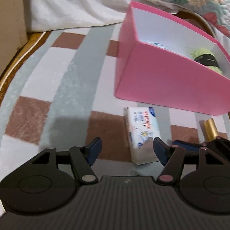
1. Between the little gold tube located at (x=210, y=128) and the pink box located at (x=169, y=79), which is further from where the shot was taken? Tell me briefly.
The little gold tube is deeper.
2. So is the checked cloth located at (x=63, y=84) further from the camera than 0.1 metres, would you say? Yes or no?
Yes.
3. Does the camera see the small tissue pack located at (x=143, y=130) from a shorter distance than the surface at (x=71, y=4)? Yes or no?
Yes.
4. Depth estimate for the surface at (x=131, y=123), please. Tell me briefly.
I'd estimate 0.175 metres.
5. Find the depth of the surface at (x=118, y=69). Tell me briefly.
Depth: 0.209 metres.
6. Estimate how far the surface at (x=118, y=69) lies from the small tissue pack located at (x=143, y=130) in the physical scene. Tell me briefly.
Estimated: 0.108 metres.
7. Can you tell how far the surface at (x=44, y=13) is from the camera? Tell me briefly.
Depth: 0.217 metres.
